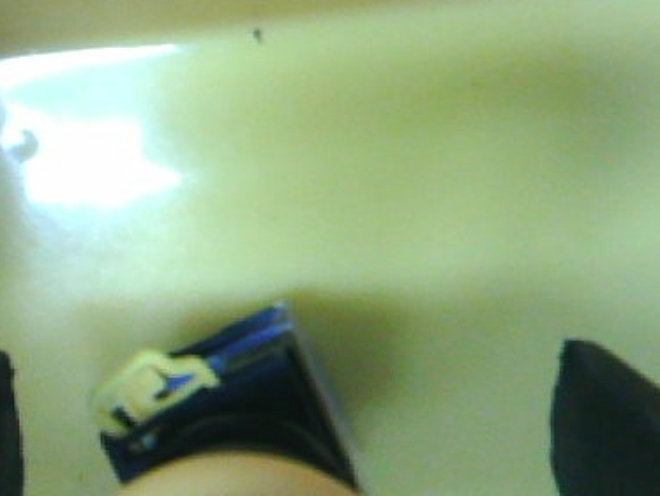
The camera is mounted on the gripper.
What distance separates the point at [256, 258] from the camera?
0.154 m
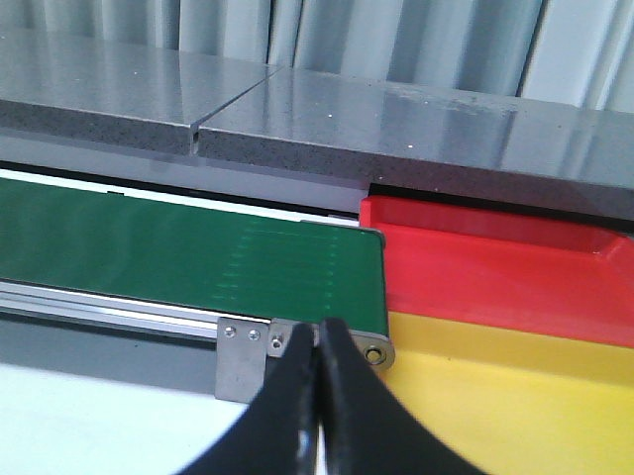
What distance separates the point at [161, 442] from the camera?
0.300 m
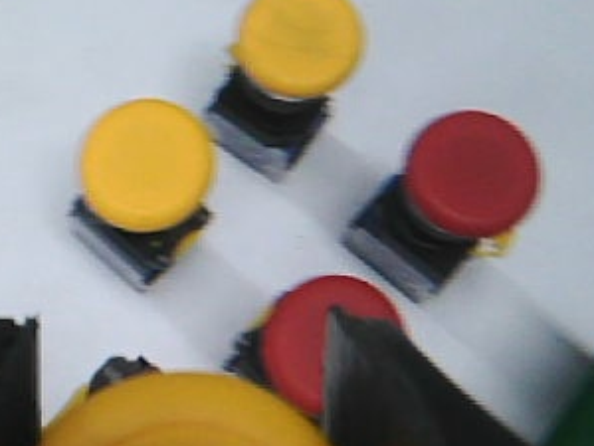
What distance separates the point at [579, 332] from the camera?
0.351 m
